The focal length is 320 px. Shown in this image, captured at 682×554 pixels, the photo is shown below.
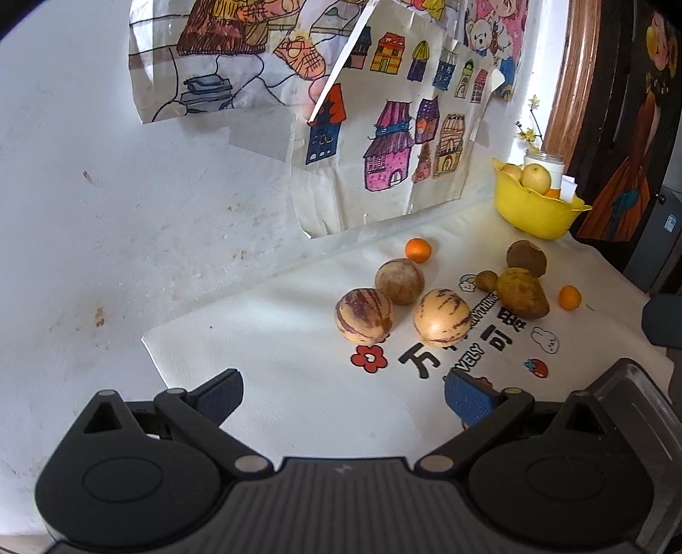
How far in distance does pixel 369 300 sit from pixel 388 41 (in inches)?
10.06

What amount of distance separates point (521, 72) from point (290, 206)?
1.894ft

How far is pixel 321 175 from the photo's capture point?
0.298m

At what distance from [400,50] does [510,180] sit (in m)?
0.333

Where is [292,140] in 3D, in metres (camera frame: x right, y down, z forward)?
(-0.046, -0.138, 0.256)

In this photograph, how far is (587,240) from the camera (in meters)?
0.856

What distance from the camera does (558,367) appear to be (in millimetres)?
281

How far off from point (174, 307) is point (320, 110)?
0.742 feet

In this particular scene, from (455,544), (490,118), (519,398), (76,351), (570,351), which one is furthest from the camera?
(490,118)

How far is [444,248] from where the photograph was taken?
0.435 metres

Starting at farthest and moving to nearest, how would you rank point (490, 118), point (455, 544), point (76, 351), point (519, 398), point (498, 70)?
point (490, 118)
point (498, 70)
point (76, 351)
point (519, 398)
point (455, 544)

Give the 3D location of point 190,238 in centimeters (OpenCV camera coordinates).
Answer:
(-13.1, -4.8, 24.4)

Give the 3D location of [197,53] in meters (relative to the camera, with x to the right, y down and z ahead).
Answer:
(-0.101, -0.167, 0.153)

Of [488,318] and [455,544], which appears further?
[488,318]

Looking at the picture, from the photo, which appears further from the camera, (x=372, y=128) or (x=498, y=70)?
(x=498, y=70)

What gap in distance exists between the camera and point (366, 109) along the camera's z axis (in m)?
0.281

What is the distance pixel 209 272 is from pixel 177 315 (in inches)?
2.00

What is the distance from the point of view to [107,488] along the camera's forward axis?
1.56 inches

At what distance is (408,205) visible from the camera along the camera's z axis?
41.3 cm

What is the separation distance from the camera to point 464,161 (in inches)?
18.69

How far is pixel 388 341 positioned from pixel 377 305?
0.049m

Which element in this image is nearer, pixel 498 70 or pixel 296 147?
pixel 296 147

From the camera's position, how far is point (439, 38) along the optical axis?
0.879ft
